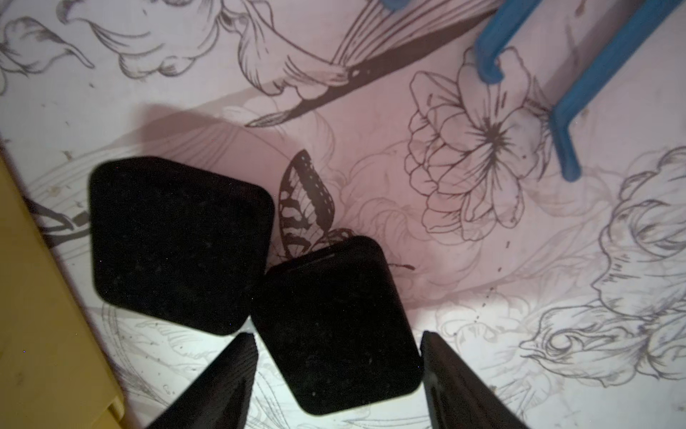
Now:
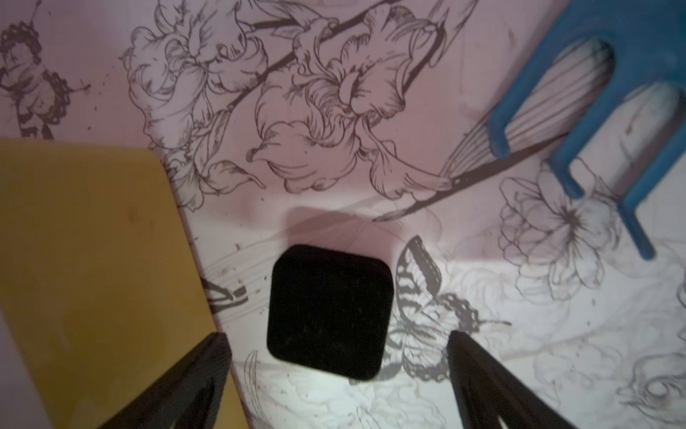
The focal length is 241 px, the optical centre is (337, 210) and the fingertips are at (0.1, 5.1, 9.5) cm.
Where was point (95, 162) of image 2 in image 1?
out of view
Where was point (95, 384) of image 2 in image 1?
out of view
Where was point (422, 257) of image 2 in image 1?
[310, 180]
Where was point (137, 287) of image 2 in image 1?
out of view
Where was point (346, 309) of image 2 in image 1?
[191, 243]
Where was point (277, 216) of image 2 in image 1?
[117, 113]
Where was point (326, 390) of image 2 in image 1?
[202, 341]
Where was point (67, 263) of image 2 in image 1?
out of view
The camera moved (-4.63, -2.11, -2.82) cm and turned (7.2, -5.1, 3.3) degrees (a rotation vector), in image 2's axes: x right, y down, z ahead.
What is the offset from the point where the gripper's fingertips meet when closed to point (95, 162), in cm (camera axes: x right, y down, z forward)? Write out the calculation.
In image 1: out of view, so can't triangulate
Depth ~ 10.3 cm
Right of the camera ~ -10.3 cm
Down from the camera ~ -1.9 cm
Offset = (right, down, depth) - fingertips = (-10.3, -1.9, 10.3) - (0.1, 5.1, 9.5) = (-10.4, -7.0, 0.8) cm
Between the fingers? no
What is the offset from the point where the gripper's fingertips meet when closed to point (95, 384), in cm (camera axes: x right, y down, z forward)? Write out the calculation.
In image 1: out of view, so can't triangulate
Depth ~ 8.7 cm
Right of the camera ~ -8.7 cm
Down from the camera ~ 5.9 cm
Offset = (right, down, depth) - fingertips = (-8.7, 5.9, 8.7) - (0.1, 5.1, 9.5) = (-8.8, 0.8, -0.8) cm
Between the fingers? no
